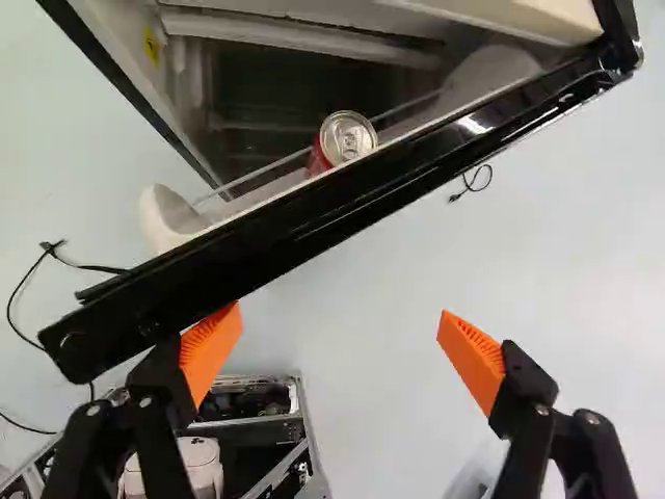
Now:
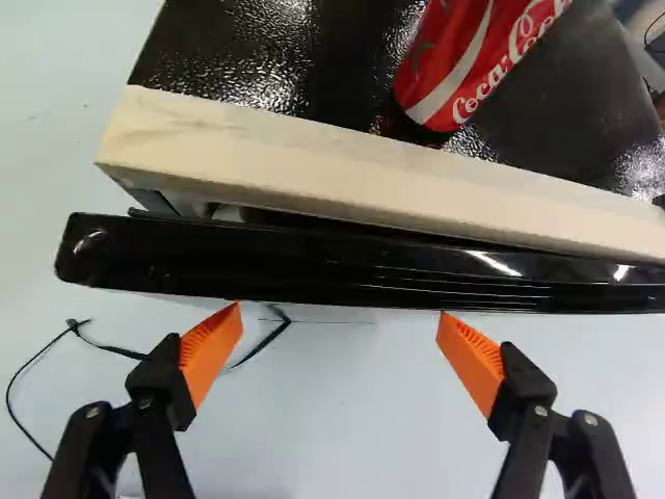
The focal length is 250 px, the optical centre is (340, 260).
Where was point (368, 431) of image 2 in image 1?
[351, 310]
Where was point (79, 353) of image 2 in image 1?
[61, 274]
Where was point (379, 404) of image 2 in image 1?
[359, 288]
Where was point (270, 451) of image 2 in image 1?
[268, 333]
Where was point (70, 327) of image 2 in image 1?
[46, 251]
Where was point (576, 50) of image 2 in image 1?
out of view
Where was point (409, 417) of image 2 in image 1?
[386, 295]
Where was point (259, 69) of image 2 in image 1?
out of view
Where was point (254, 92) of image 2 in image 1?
out of view
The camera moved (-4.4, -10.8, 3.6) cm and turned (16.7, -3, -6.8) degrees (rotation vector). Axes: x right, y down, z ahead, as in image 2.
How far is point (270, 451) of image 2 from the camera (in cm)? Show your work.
In image 1: (268, 333)
Lens distortion: small
Without the rotation = (268, 333) rotated by (-16.7, 3, 6.8) degrees = (260, 410)
Shift in y = 410 − 451 = -41 px
Pixels from centre = 410 − 260 = 150 px
Depth = (focal length × move down − pixels from centre × move ahead) / shift = (250 × (-10.8) − 150 × 3.6) / (-41) = (-2700 − 540) / (-41) = -3240 / (-41) = 79.0 cm
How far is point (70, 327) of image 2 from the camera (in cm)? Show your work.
In image 1: (46, 251)
Lens distortion: too large to triangulate
Depth ≈ 69.9 cm
